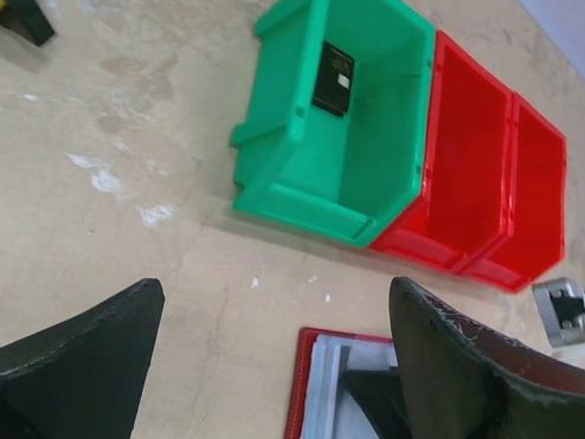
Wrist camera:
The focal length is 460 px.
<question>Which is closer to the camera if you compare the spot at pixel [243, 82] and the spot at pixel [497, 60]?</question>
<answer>spot at pixel [243, 82]</answer>
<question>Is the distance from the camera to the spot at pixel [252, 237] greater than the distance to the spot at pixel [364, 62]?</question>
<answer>no</answer>
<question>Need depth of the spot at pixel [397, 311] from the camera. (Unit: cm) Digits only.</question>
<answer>13.6</answer>
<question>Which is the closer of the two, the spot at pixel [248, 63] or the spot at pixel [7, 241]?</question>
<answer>spot at pixel [7, 241]</answer>
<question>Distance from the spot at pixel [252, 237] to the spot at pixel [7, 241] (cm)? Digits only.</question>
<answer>15.4</answer>
